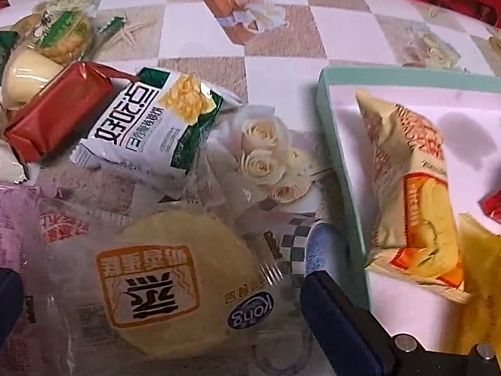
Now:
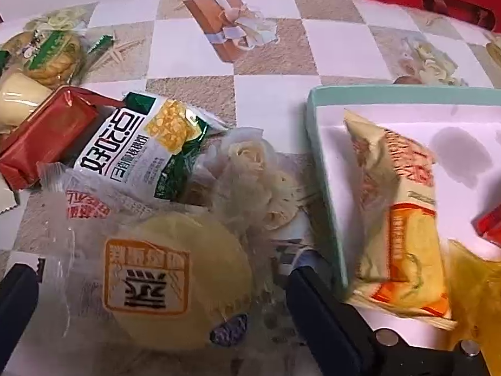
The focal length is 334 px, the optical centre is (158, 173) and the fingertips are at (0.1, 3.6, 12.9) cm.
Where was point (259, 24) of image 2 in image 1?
[268, 9]
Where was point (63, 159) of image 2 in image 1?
[77, 130]
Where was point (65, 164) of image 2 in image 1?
[79, 135]
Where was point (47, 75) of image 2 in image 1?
[58, 53]
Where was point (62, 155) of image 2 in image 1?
[75, 127]
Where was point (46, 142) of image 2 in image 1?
[59, 113]
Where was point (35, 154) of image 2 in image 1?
[48, 125]
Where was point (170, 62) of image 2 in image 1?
[181, 43]
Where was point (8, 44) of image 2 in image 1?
[17, 25]
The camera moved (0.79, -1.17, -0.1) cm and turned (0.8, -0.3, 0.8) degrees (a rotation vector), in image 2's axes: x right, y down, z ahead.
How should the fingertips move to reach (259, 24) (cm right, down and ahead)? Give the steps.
Same point in image 1: (268, 9)
Lens distortion: too large to triangulate
Depth by eye ~ 23.6 cm
Right of the camera ~ 8.0 cm
Down from the camera ~ -11.7 cm
From the fingertips = (right, down, depth) - fingertips = (8.0, -11.7, 23.6) - (0.1, 3.6, 12.9) = (7.9, -15.3, 10.7) cm
Between the fingers? no
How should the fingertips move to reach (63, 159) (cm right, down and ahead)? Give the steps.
Same point in image 1: (77, 130)
Lens distortion: small
Without the rotation = (77, 130) rotated by (-0.8, 0.3, -0.8) degrees = (78, 136)
Disparity in y = 136 - 159 = -23 px
Pixels from centre = 136 - 173 = -37 px
Depth = (focal length * move down - pixels from centre * move ahead) / disparity = (334 * (-1.17) - (-37) * (-0.1)) / (-23) = (-390.78 - 3.7) / (-23) = -394.48 / (-23) = 17.2 cm
Right of the camera = (x - centre x) * depth / focal length = (63 - 158) * 17.2 / 334 = -4.9 cm
Down from the camera = (y - centre y) * depth / focal length = (159 - 173) * 17.2 / 334 = -0.7 cm
From the fingertips = (right, down, depth) - fingertips = (-4.9, -0.7, 17.2) - (0.1, 3.6, 12.9) = (-5.0, -4.3, 4.3) cm
Between the fingers? no
